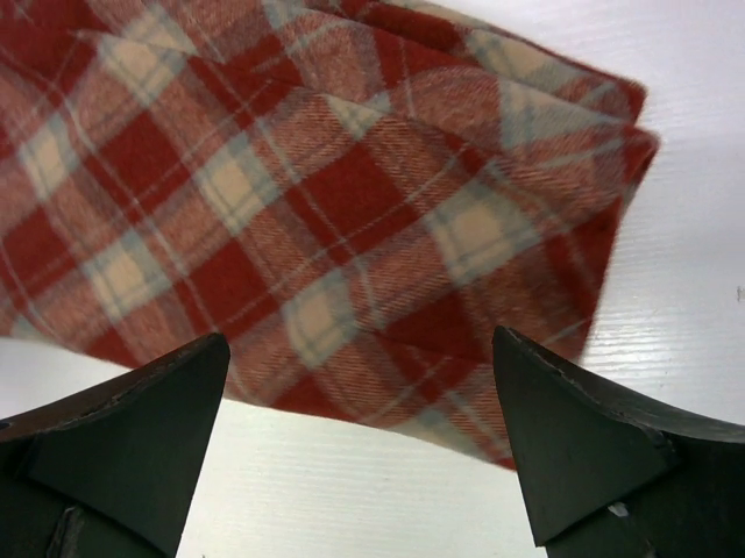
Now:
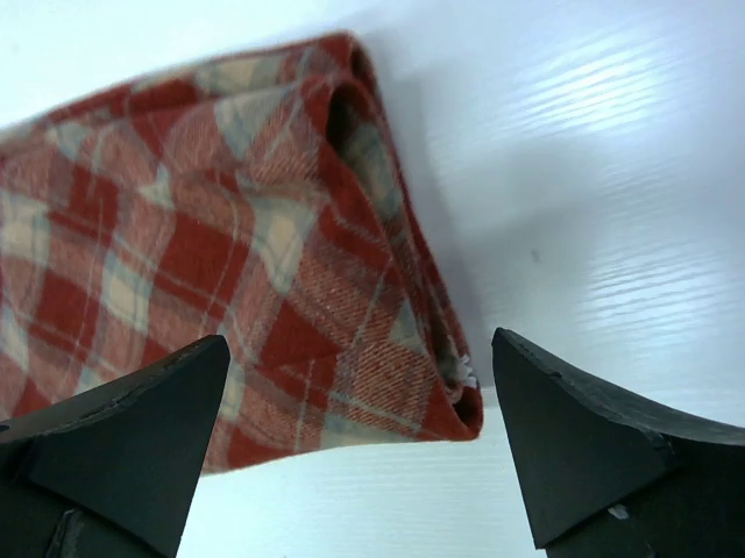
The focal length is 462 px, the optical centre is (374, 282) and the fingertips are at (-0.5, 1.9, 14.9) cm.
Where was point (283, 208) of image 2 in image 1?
[496, 206]
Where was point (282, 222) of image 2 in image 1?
[481, 216]
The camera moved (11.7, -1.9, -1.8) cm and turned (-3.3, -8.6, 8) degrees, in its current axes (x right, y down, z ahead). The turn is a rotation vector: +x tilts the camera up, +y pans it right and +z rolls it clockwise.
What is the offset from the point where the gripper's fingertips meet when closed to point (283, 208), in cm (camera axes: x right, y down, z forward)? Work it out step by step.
Match in image 1: (496, 206)
Lens distortion: small
With the camera's turn undone = (496, 206) rotated by (3.3, 8.6, -8) degrees = (561, 151)
Shift in x = 561 − 283 = 278 px
Pixels from centre = 561 − 374 = 187 px
Depth = (focal length × move right − pixels from centre × move ahead) / shift = (462 × 11.7 − 187 × (-1.8)) / 278 = (5405.4 − (-336.6)) / 278 = 5742 / 278 = 20.7 cm
Right of the camera = (x − centre x) × depth / focal length = (283 − 374) × 20.7 / 462 = -4.1 cm
Down from the camera = (y − centre y) × depth / focal length = (208 − 282) × 20.7 / 462 = -3.3 cm
Offset = (right, down, depth) − fingertips = (-4.1, -3.3, 20.7) − (-0.5, 1.9, 14.9) = (-3.6, -5.2, 5.8) cm
Would the fingertips close on that exact spot? no
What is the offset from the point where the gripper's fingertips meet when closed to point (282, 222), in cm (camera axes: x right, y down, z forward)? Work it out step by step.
Match in image 1: (481, 216)
Lens distortion: small
With the camera's turn undone = (481, 216) rotated by (3.3, 8.6, -8) degrees = (546, 165)
Shift in x = 546 − 282 = 264 px
Pixels from centre = 546 − 374 = 172 px
Depth = (focal length × move right − pixels from centre × move ahead) / shift = (462 × 11.7 − 172 × (-1.8)) / 264 = (5405.4 − (-309.6)) / 264 = 5715 / 264 = 21.6 cm
Right of the camera = (x − centre x) × depth / focal length = (282 − 374) × 21.6 / 462 = -4.3 cm
Down from the camera = (y − centre y) × depth / focal length = (222 − 282) × 21.6 / 462 = -2.8 cm
Offset = (right, down, depth) − fingertips = (-4.3, -2.8, 21.6) − (-0.5, 1.9, 14.9) = (-3.8, -4.7, 6.7) cm
Would the fingertips close on that exact spot? no
